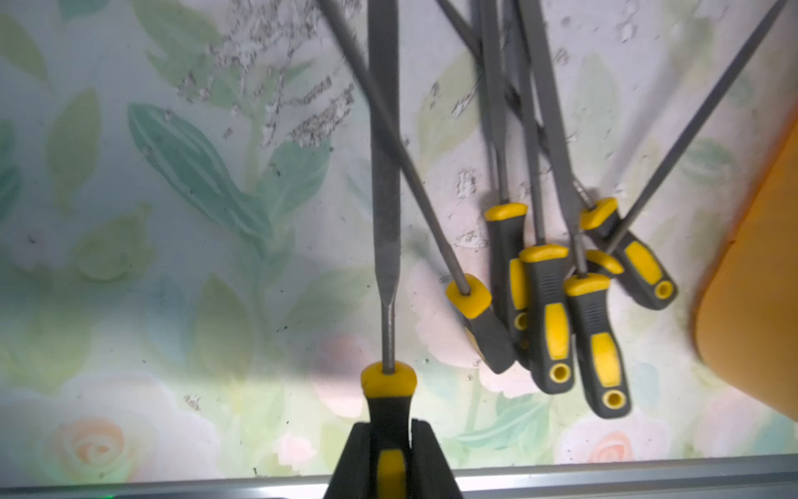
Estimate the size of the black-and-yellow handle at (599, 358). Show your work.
Actual span: about 5.6 cm
Endpoints: (586, 276), (609, 417)
Apparent span = sqrt((609 - 586)^2 + (417 - 276)^2) = 143 px
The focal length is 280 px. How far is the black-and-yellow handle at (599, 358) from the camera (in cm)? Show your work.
Depth = focal length * actual span / apparent span = 280 * 5.6 / 143 = 11.0 cm
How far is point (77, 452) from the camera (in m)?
0.13
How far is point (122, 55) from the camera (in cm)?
9.9
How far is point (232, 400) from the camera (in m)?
0.13
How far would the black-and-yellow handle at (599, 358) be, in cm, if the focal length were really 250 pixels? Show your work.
Depth = focal length * actual span / apparent span = 250 * 5.6 / 143 = 9.8 cm
